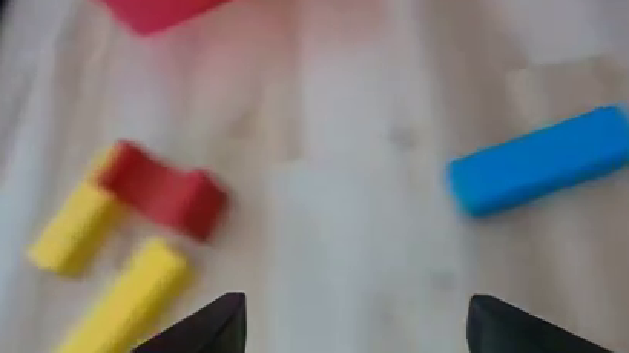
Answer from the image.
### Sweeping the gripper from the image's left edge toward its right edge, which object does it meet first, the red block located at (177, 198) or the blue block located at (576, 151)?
The red block

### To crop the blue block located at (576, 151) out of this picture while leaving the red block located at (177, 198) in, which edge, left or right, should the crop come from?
Right

